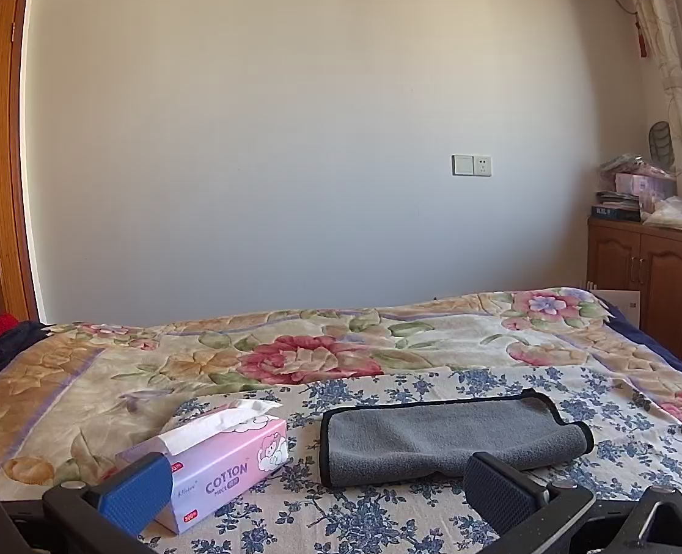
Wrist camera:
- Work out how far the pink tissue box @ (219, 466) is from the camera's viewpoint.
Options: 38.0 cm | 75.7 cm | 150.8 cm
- 38.0 cm
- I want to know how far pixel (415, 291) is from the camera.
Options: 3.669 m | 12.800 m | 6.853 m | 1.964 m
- 1.964 m
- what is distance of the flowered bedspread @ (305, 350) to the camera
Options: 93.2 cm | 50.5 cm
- 93.2 cm
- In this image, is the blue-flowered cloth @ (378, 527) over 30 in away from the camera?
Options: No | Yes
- No
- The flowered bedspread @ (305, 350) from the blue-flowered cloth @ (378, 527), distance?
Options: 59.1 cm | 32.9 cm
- 59.1 cm
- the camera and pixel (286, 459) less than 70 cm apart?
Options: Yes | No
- Yes
